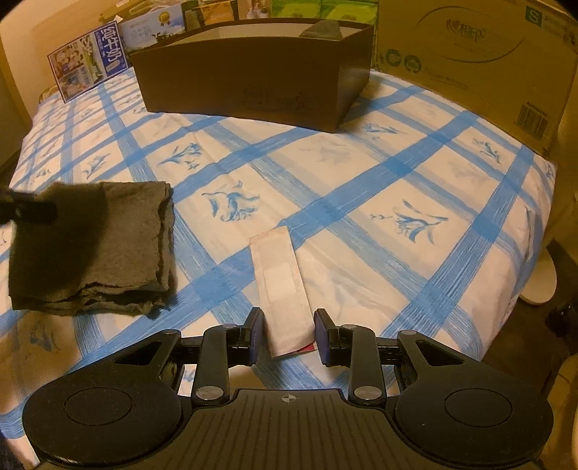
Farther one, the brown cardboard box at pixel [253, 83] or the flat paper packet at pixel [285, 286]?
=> My answer is the brown cardboard box.
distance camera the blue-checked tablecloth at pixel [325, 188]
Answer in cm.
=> Depth: 24.4 centimeters.
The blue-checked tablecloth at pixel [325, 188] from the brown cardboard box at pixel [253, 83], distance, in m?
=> roughly 0.171 meters
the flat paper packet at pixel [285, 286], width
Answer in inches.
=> roughly 1.1 inches
